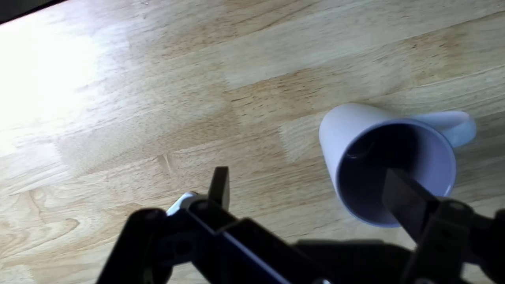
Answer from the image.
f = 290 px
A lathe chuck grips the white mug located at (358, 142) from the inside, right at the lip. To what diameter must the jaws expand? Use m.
0.077m
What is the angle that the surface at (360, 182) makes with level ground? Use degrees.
87 deg
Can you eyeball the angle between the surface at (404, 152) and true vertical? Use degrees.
2 deg
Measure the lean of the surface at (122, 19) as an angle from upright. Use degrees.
90 deg
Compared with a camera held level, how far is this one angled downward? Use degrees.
73 deg
